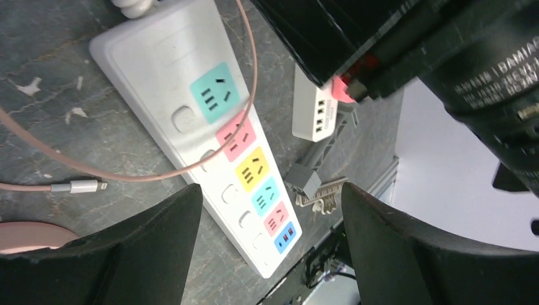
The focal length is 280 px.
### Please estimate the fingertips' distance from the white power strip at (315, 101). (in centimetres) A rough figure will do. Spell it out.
seventeen centimetres

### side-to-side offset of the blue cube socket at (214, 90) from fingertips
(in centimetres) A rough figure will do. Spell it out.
left by four centimetres

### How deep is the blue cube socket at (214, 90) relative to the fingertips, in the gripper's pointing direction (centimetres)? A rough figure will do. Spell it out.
eight centimetres

